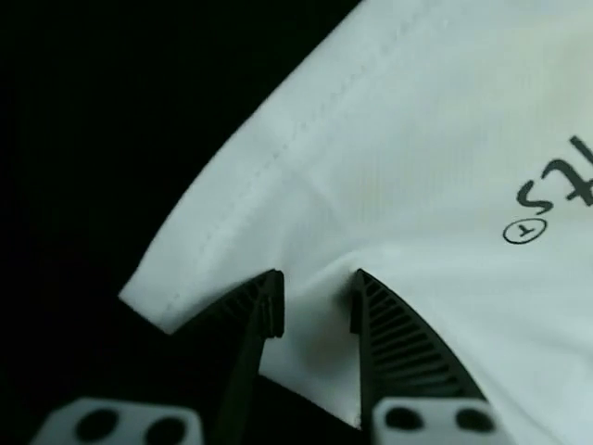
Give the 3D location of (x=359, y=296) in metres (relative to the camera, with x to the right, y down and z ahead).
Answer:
(0.022, 0.027, 0.139)

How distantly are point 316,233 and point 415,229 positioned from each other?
1.44 inches

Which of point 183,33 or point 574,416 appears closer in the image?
point 183,33

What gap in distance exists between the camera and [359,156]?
0.145 meters

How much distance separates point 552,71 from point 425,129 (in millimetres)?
46

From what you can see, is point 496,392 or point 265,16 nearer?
point 265,16

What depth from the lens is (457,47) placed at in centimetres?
13.8

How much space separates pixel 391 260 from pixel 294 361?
54mm

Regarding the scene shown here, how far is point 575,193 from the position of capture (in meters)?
0.153

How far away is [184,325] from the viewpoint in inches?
4.73

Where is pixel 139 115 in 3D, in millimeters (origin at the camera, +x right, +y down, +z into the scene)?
(-49, -32, 135)

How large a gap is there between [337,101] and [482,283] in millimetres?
89

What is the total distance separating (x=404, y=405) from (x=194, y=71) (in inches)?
4.32

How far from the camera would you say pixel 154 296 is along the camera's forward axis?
0.495 ft

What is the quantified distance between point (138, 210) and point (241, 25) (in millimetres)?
68

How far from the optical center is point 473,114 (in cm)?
14.4

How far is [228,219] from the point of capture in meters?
0.146

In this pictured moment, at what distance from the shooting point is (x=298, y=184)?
0.146 meters

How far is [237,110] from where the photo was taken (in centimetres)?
13.6

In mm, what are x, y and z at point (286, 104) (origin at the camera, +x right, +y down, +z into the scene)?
(-2, -37, 138)
